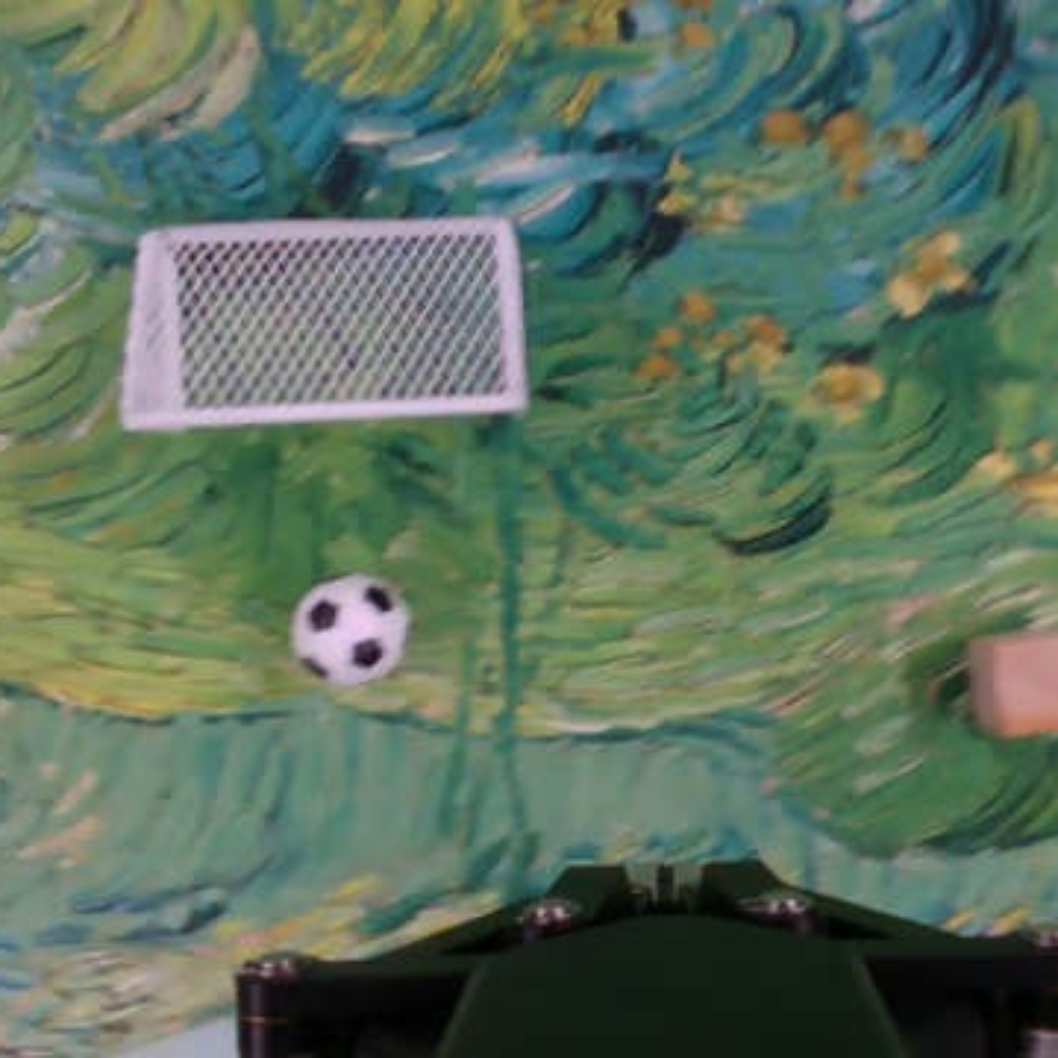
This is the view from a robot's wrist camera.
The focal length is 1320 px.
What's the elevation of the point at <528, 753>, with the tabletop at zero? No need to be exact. roughly 0 inches
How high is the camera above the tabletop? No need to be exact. roughly 18 inches
